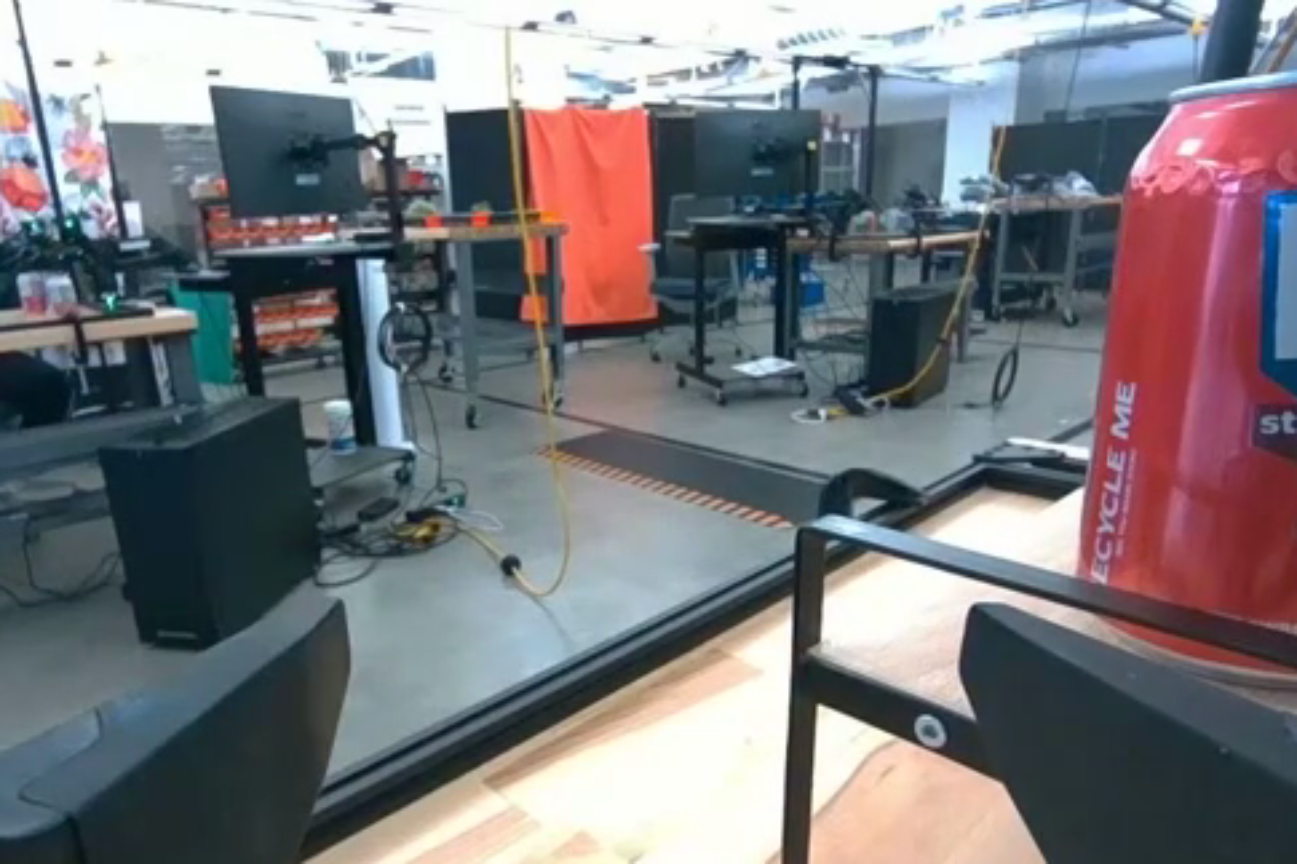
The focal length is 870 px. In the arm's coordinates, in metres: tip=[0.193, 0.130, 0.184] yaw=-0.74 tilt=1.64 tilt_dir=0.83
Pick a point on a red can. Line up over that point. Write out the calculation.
Red can: pixel (1284, 373)
Where the gripper would land: below the picture
Offset right in the picture ≈ 0.122 m
Offset up in the picture ≈ 0.060 m
Picture right, in the arm's axes = (cos(yaw), sin(yaw)) = (cos(-0.74), sin(-0.74)) = (0.738, -0.674)
Picture up, in the arm's axes = (-sin(yaw), cos(yaw)) = (0.674, 0.738)
Move = offset right × picture right + offset up × picture up = 0.122 × (0.738, -0.674) + 0.060 × (0.674, 0.738) = (0.130, -0.038) m
New position = tip + move = (0.193, 0.130) + (0.130, -0.038) = (0.323, 0.092) m
Length of the move = √(0.130² + (-0.038)²) = 0.135 m
Lined up already (within 0.02 m)? 0.135 ≥ 0.02, so no
